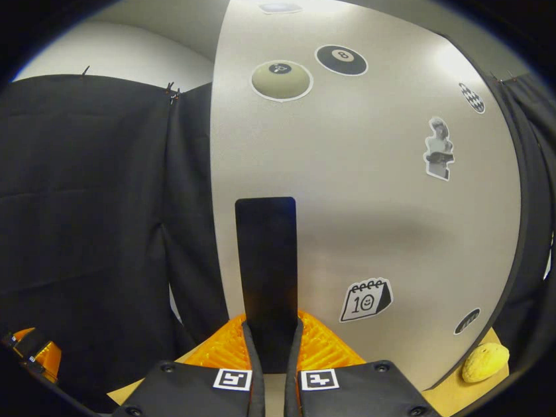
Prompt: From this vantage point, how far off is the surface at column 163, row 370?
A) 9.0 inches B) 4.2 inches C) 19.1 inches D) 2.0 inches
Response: D

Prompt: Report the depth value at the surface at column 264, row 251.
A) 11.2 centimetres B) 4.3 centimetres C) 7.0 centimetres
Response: A

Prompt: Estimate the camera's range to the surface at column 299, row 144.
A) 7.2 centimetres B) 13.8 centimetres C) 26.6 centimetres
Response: B

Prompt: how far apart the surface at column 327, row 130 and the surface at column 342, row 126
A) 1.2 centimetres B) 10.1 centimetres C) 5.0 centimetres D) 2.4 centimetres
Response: A

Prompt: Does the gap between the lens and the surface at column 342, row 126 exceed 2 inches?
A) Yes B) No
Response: A

